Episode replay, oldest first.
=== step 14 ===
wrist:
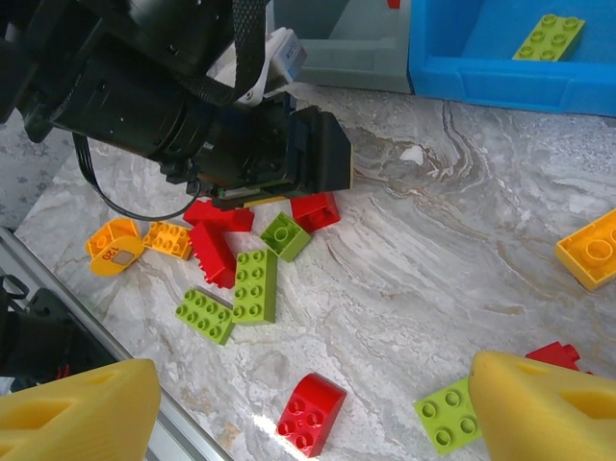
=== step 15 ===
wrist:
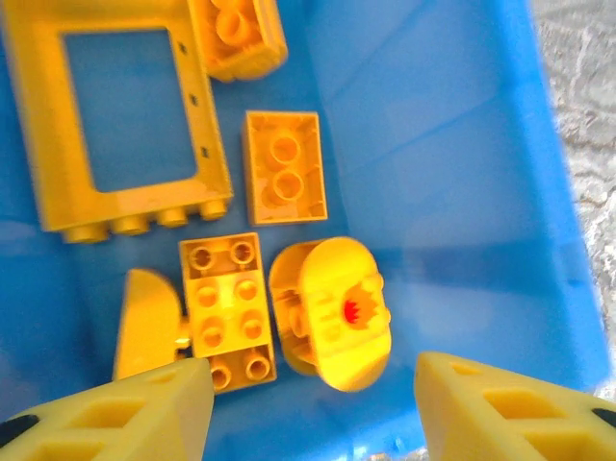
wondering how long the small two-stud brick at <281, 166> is ~4.8 cm
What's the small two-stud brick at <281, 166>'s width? ~3.3 cm
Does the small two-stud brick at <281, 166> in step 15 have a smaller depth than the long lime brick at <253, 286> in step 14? yes
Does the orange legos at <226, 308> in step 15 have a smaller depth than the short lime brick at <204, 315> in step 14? yes
